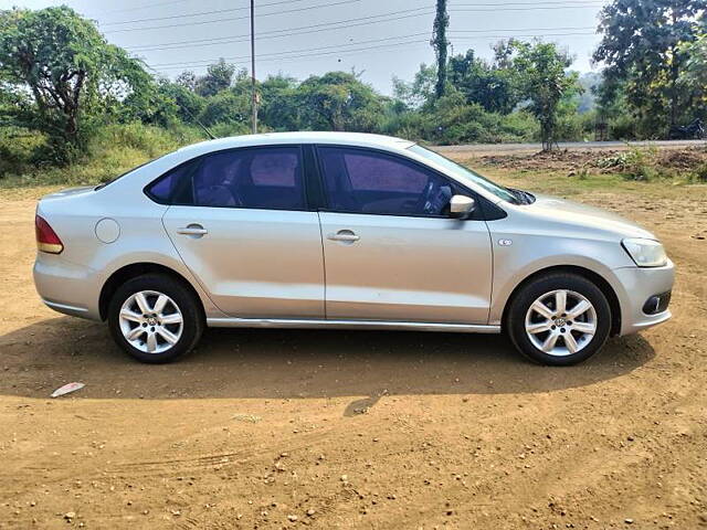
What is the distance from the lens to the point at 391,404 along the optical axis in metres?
3.95

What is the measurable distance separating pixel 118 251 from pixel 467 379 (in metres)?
2.61

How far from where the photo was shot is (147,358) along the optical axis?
4637mm

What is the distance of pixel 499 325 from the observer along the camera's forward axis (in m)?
4.50

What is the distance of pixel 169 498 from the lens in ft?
9.89

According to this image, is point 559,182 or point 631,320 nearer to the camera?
point 631,320

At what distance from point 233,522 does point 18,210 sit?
40.4 ft

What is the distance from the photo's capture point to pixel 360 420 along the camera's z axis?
377cm

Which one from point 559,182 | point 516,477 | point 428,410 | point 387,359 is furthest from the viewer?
point 559,182

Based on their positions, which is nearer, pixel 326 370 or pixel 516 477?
pixel 516 477

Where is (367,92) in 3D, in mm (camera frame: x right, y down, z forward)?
(991, -12408, 45688)

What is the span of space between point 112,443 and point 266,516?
119cm

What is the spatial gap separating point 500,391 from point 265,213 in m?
2.00

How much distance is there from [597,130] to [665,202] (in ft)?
84.8

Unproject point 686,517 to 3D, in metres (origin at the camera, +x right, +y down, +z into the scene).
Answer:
(1.47, 1.12, 2.81)

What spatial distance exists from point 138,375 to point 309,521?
2164mm

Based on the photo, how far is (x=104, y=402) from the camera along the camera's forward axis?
4.11 m

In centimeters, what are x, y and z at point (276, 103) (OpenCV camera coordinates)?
(-559, -1177, 4631)

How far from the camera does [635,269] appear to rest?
439 centimetres

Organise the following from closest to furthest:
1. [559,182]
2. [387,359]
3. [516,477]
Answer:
[516,477] → [387,359] → [559,182]

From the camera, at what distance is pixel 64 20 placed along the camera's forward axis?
1777cm

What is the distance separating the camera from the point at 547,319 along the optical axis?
441cm
